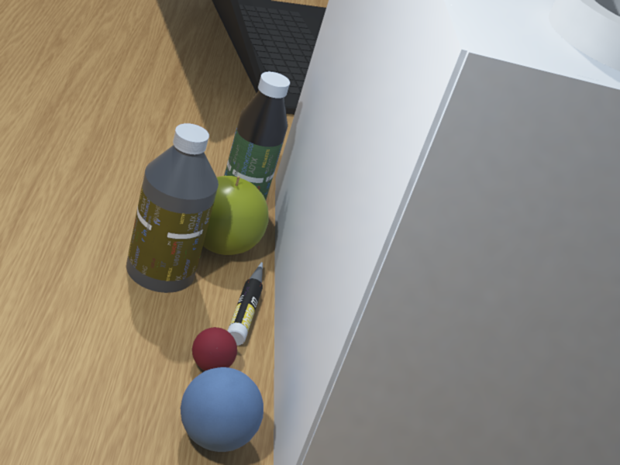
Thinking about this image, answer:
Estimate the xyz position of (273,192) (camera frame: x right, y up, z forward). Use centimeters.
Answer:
(-4.3, 4.6, 109.4)

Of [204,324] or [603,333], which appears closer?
[603,333]

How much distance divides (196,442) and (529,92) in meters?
0.398

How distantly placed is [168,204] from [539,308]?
37.2 cm

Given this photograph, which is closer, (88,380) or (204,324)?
(88,380)

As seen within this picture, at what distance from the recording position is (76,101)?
1136 mm

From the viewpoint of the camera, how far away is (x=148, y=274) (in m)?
0.893

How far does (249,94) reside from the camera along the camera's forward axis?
126.7 cm

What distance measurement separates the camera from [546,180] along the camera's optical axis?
54.5 centimetres

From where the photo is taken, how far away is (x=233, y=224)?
3.047 feet

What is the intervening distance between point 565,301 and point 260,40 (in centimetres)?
87.6

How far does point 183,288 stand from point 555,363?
1.325 feet

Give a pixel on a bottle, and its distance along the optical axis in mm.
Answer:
[173, 214], 850 mm

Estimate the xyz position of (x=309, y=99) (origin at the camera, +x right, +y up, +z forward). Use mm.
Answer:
(0, 138, 981)

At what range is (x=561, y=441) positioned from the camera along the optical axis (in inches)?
26.70

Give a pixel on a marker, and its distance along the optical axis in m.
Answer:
[246,306], 0.893 m

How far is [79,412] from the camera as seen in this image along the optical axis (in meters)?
0.762

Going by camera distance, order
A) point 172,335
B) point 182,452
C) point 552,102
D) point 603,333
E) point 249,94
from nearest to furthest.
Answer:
point 552,102 → point 603,333 → point 182,452 → point 172,335 → point 249,94

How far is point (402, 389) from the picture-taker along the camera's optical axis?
2.109 feet
